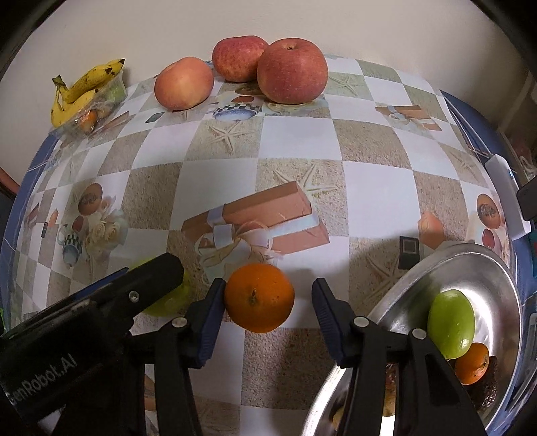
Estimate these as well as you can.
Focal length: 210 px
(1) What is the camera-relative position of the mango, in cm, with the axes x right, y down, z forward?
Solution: [-6.1, 4.4, 11.0]
